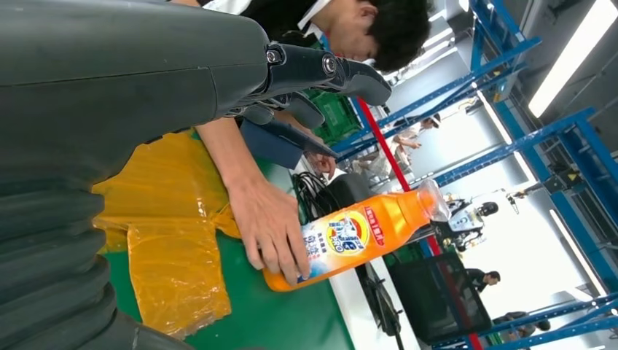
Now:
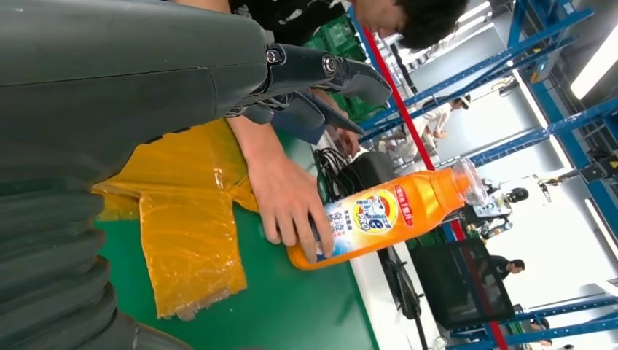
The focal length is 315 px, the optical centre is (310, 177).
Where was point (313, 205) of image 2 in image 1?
[290, 227]
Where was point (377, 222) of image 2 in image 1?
[350, 244]
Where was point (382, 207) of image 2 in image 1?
[354, 229]
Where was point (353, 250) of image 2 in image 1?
[329, 271]
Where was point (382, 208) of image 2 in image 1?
[354, 230]
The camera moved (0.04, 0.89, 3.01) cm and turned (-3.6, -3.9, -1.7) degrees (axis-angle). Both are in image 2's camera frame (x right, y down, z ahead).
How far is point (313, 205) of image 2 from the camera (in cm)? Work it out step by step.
Match in image 1: (290, 227)
Lens distortion: small
With the camera's turn undone = (290, 227) rotated by (3.6, 3.9, 1.7) degrees = (310, 207)
Shift in x = 310 - 313 = -3 px, too small to triangulate
Depth by eye ≈ 46.9 cm
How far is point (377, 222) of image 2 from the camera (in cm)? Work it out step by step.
Match in image 1: (350, 244)
Lens distortion: small
With the camera's turn undone = (350, 244) rotated by (3.6, 3.9, 1.7) degrees = (370, 226)
Shift in x = 370 - 377 = -7 px, too small to triangulate
Depth by eye ≈ 45.3 cm
